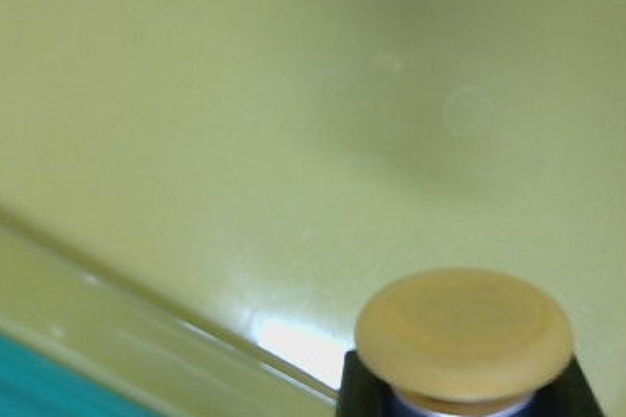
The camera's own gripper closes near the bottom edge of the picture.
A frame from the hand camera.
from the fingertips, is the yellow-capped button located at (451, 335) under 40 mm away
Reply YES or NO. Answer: YES
